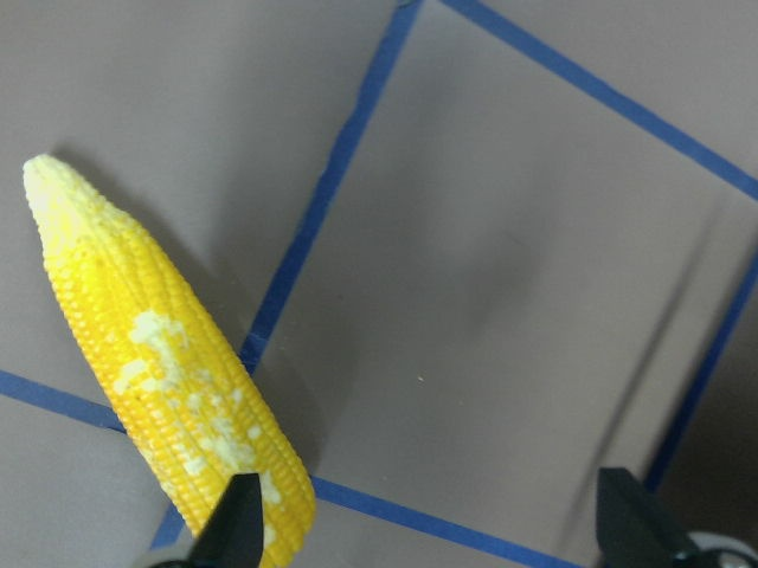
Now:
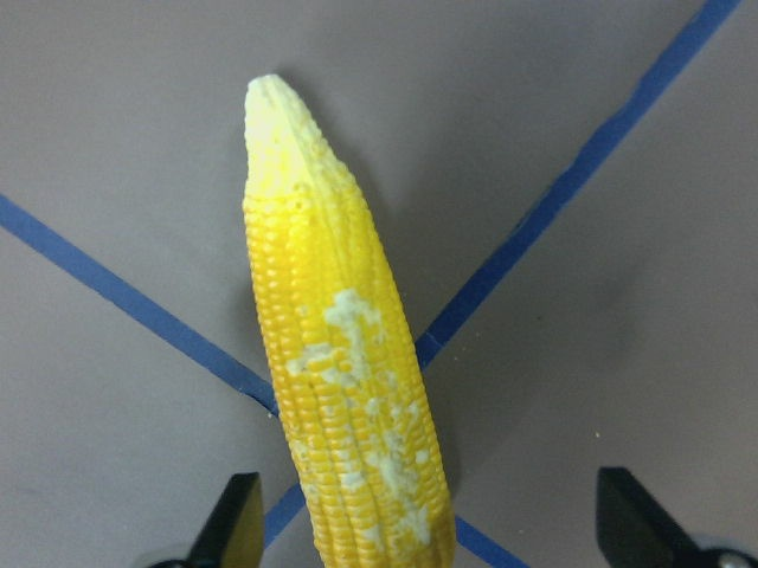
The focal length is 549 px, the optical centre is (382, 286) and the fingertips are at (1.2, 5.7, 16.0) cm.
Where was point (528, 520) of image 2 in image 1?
[387, 466]
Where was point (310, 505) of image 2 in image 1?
[173, 500]
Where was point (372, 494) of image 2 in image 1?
[216, 473]
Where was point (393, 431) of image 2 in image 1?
[219, 417]
